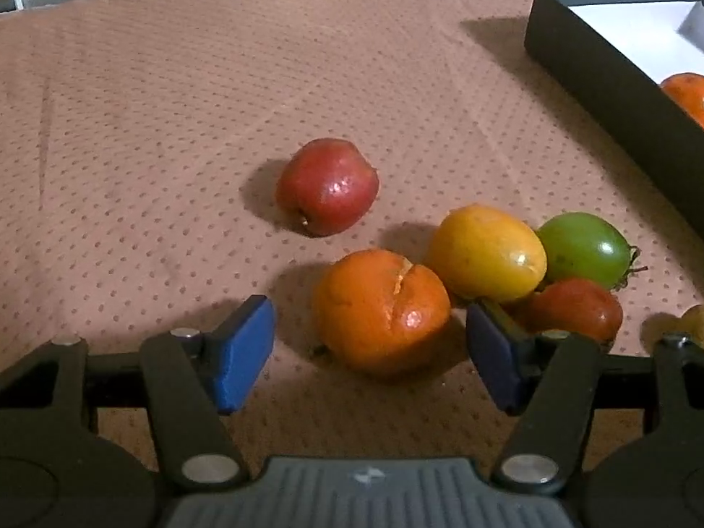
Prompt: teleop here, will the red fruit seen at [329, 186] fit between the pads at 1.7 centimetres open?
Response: No

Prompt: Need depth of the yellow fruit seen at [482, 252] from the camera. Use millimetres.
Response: 166 millimetres

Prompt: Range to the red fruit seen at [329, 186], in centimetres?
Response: 18.2 centimetres

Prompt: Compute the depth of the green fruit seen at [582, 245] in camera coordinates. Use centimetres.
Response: 17.3 centimetres

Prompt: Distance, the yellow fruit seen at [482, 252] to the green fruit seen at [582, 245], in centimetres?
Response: 3.7 centimetres

